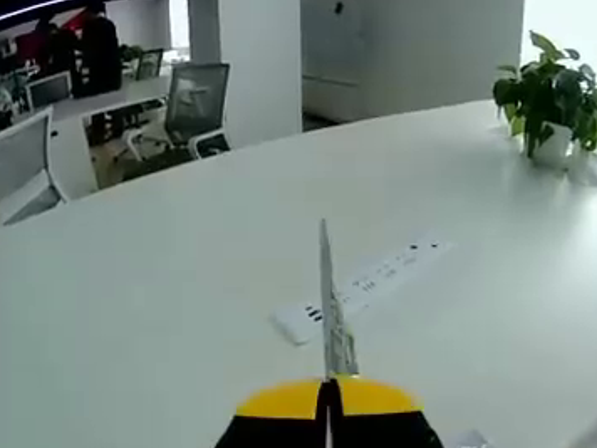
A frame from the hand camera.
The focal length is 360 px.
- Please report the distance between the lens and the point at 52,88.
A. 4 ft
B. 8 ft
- B
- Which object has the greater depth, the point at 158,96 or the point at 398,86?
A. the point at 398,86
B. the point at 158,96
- A
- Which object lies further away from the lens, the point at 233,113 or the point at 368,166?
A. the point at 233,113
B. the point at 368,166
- A
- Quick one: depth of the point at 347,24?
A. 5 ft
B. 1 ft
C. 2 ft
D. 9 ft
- D
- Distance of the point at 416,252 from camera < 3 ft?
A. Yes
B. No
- A
